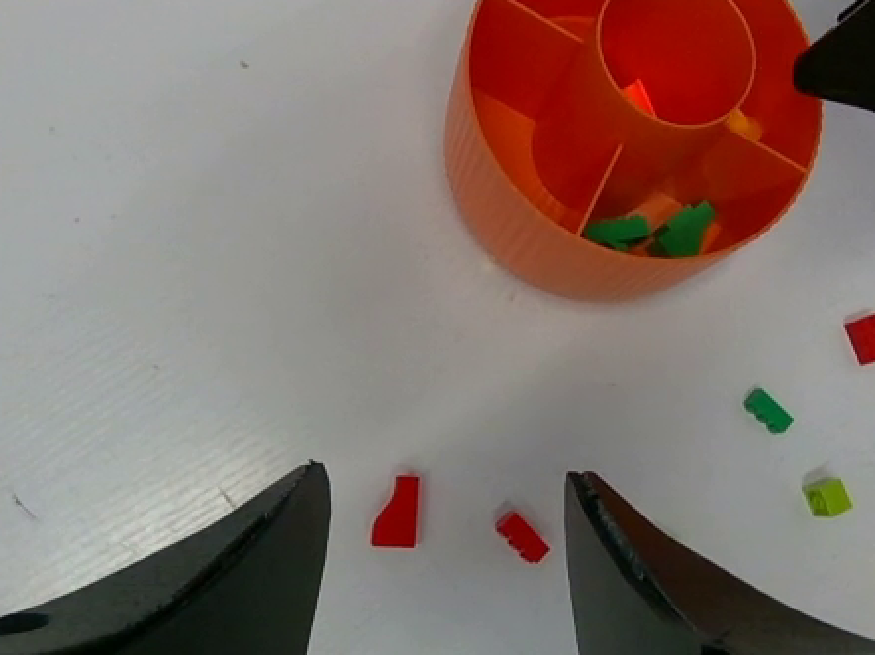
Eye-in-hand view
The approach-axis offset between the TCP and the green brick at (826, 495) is 0.12 metres.
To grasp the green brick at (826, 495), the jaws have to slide right.
